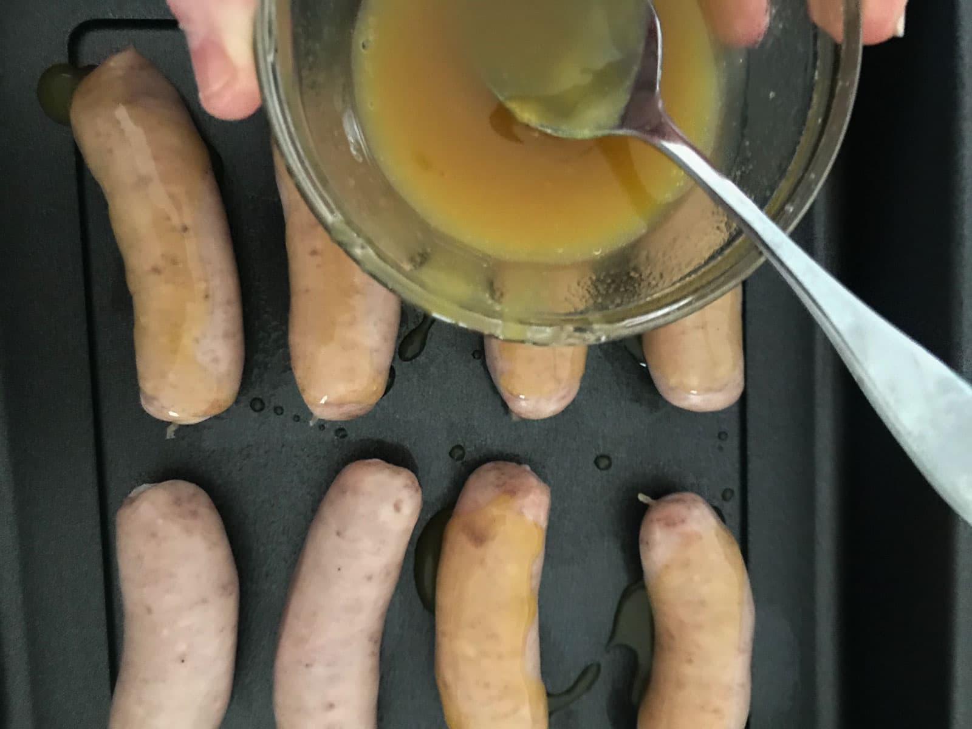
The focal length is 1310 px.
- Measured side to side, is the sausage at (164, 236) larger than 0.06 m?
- no
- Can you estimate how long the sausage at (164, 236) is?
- 0.110 m
